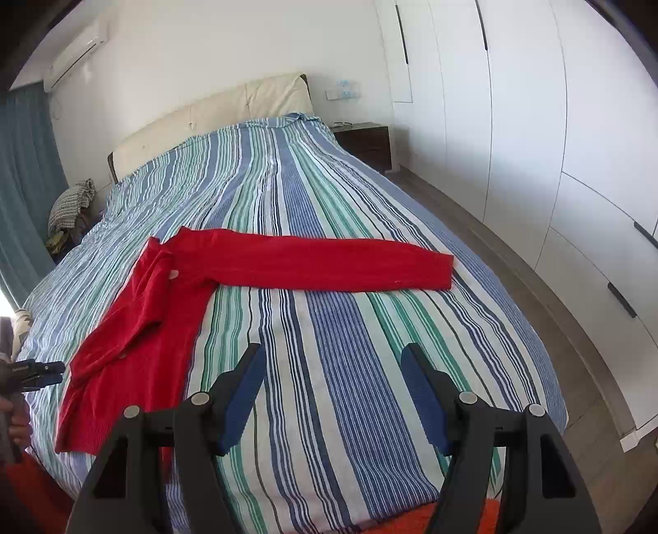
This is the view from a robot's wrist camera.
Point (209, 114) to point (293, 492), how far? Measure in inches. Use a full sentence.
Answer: The vector from point (209, 114) to point (293, 492) has a length of 75.8 inches.
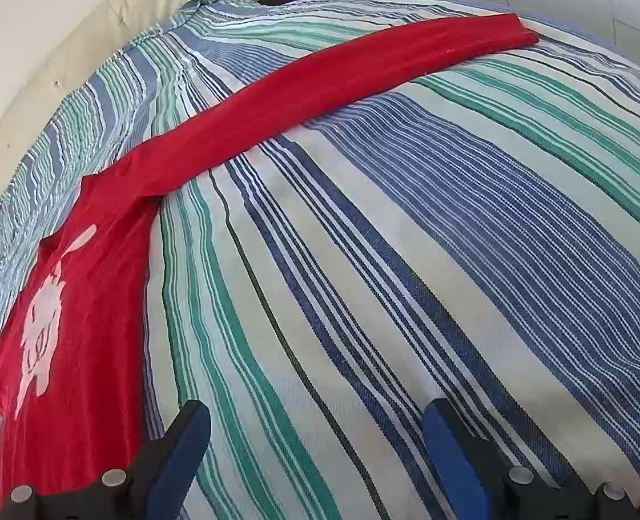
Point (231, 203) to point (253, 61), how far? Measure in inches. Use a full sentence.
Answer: The vector from point (231, 203) to point (253, 61) has a length of 9.9 inches.
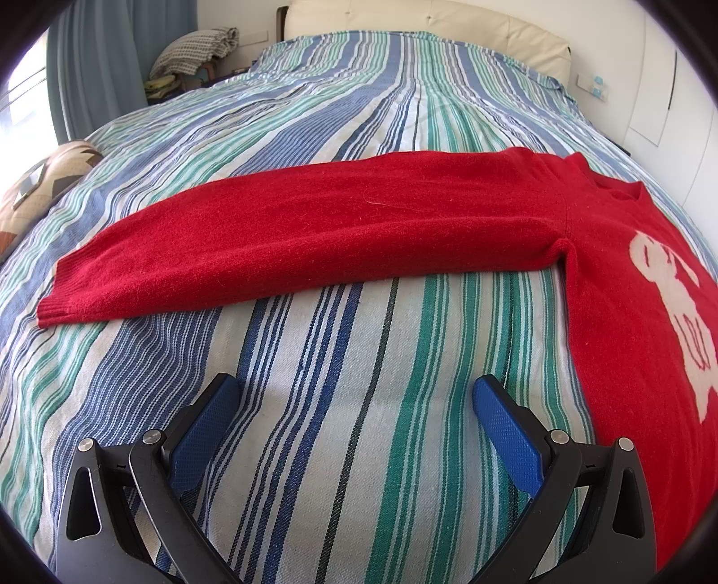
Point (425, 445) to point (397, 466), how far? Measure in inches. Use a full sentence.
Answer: The vector from point (425, 445) to point (397, 466) has a length of 0.4 inches.
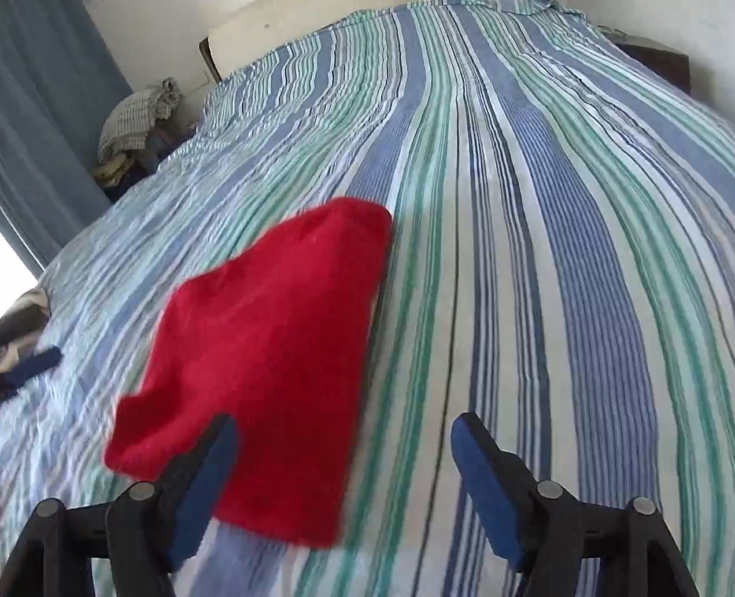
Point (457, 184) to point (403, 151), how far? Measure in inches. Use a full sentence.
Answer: The vector from point (457, 184) to point (403, 151) has a length of 5.2 inches.
